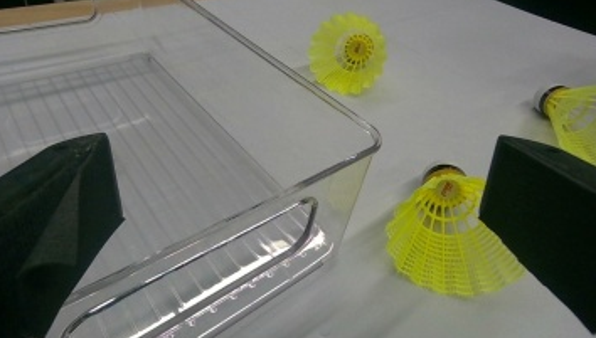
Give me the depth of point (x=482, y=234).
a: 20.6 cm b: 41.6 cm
a

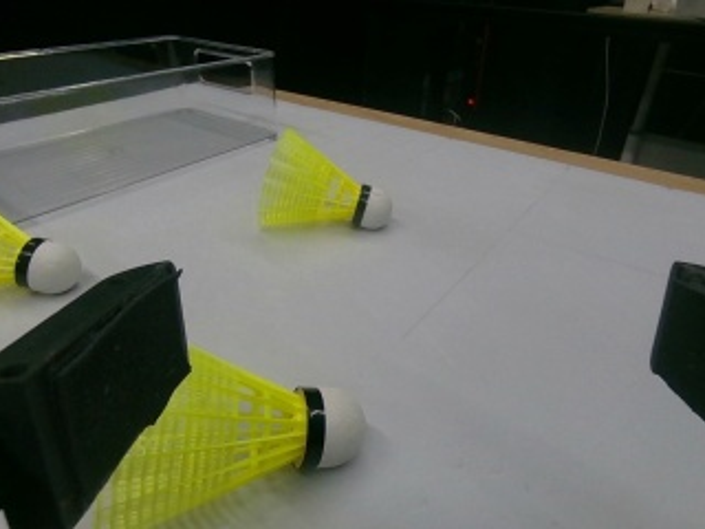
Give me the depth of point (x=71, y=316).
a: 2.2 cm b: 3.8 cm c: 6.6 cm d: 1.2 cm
c

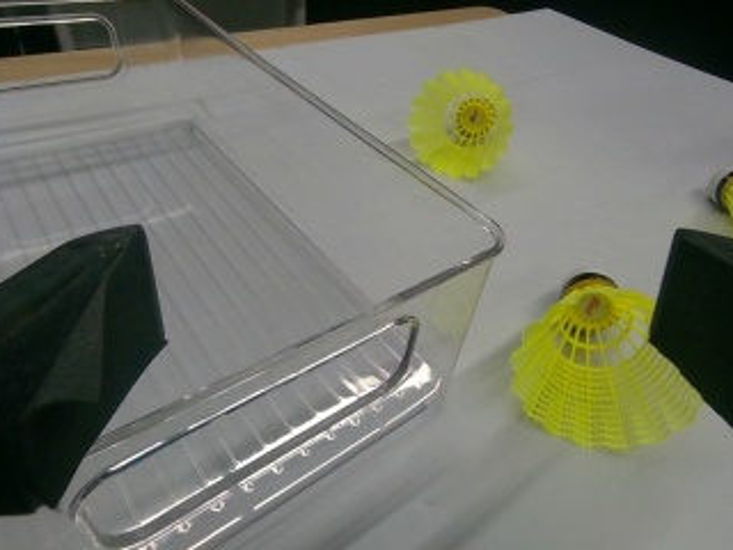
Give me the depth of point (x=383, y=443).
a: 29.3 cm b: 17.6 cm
b

